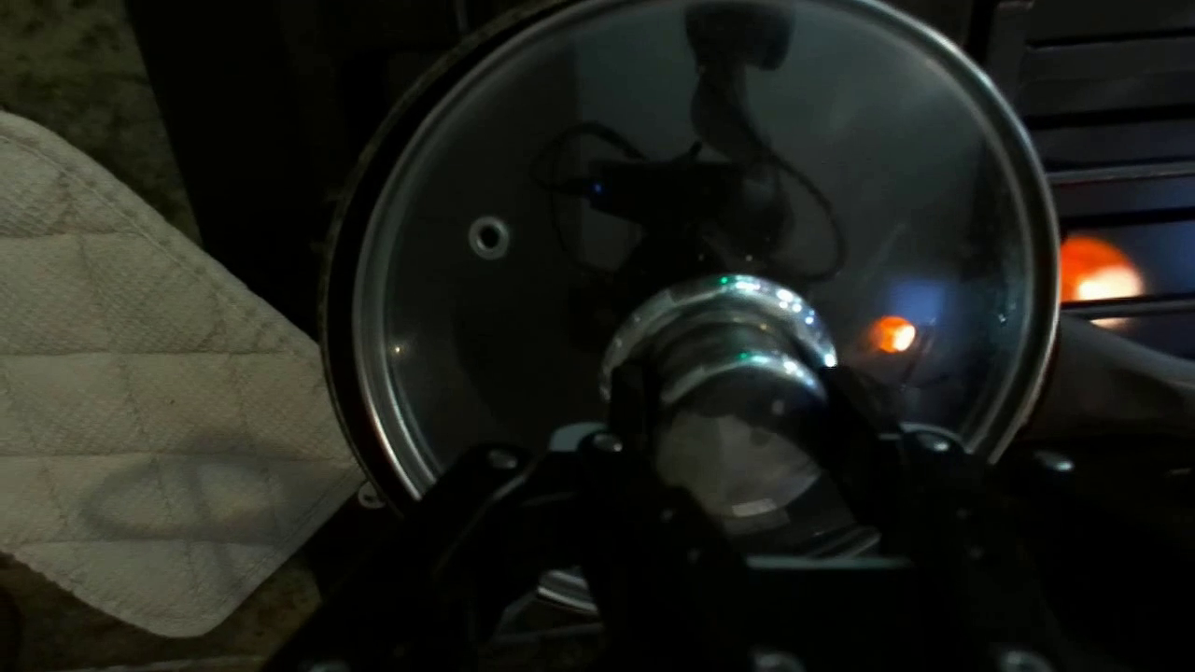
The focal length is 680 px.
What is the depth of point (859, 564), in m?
0.098
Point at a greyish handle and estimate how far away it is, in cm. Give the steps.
Pixel: (1121, 369)
Edge pixels: (1109, 330), (1109, 430)
Size in the image = 430 − 330 = 100 px
True size ≈ 3.1 cm
Distance = focal length × true size ÷ size in the image = 680 × 3.1 ÷ 100 = 21.1 cm
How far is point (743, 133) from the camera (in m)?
0.166
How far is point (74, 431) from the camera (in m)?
0.299
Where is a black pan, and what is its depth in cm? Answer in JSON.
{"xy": [339, 290], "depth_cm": 17.6}
